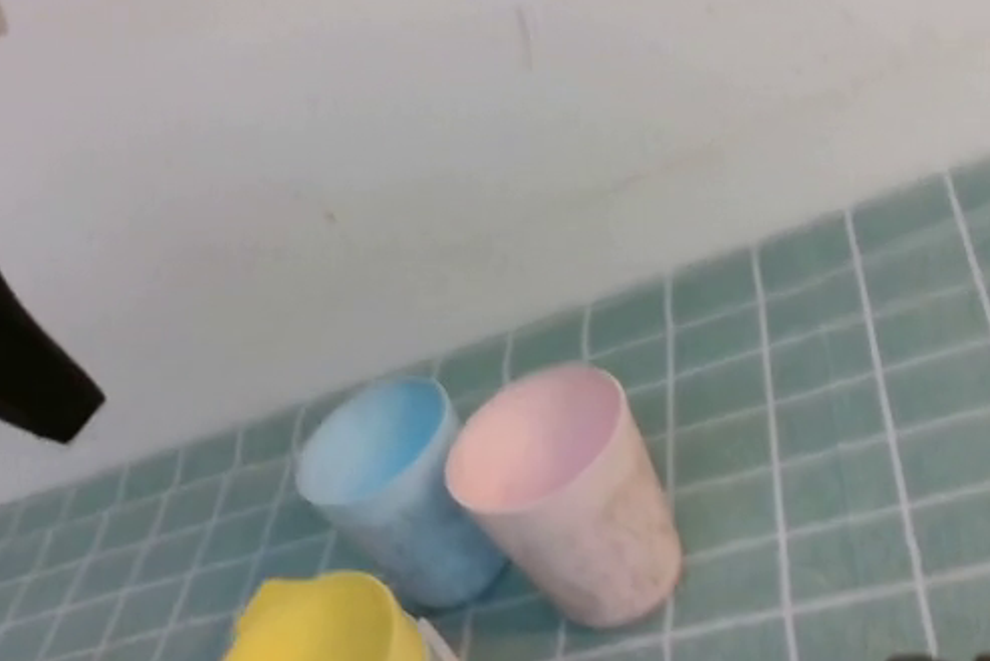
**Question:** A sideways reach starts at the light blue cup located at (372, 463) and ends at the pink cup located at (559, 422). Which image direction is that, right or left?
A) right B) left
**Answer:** A

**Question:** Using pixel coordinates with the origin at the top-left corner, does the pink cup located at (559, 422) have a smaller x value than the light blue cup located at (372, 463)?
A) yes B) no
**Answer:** B

